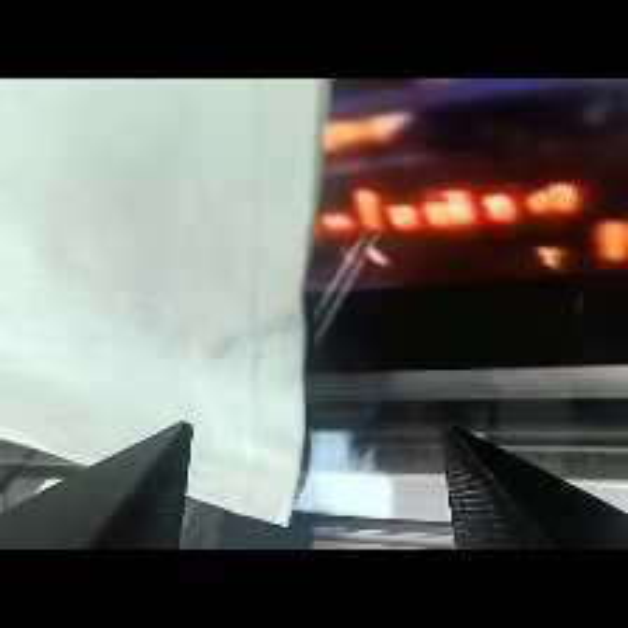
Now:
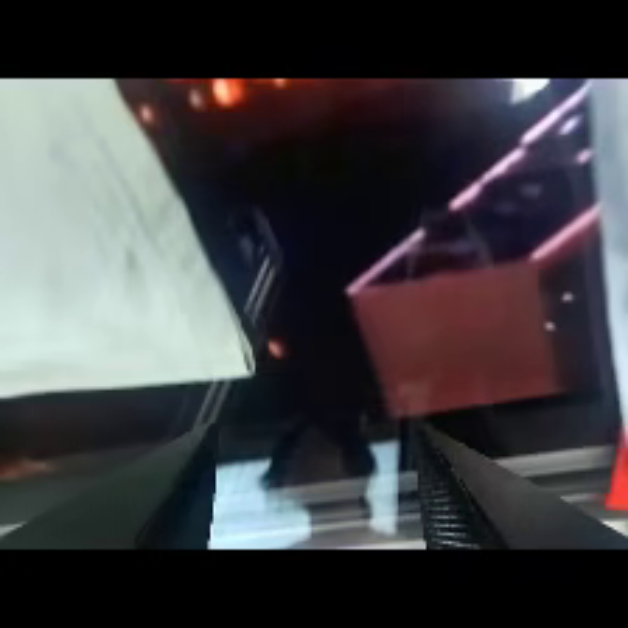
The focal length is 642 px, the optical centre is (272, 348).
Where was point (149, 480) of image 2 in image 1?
on the gripper
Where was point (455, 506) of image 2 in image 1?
on the gripper
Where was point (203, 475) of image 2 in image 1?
on the gripper
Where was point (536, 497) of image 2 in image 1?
on the gripper
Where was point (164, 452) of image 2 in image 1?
on the gripper
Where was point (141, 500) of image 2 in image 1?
on the gripper
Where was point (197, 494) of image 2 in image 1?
on the gripper
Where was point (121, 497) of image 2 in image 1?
on the gripper
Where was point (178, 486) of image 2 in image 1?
on the gripper
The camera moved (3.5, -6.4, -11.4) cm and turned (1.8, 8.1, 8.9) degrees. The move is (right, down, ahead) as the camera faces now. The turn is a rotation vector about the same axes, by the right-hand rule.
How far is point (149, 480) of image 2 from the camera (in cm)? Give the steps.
Match in image 1: it moves with the camera, so can't triangulate
Depth ≈ 12.9 cm
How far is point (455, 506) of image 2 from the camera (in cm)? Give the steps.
Match in image 1: it moves with the camera, so can't triangulate
Depth ≈ 14.0 cm
